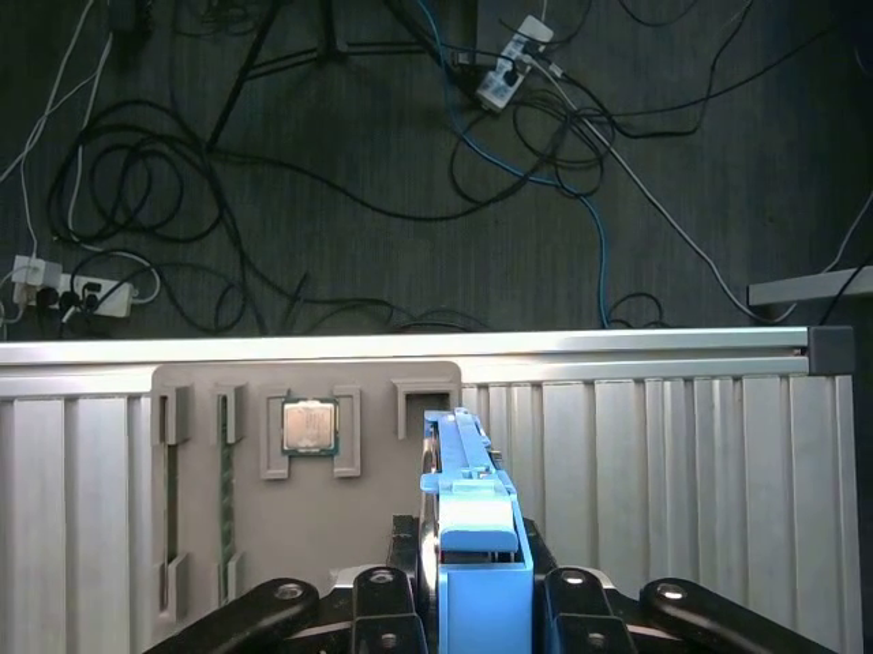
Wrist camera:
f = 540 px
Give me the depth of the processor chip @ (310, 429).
Somewhere near 35.6 cm.
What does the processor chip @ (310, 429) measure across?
It measures about 3.5 cm.
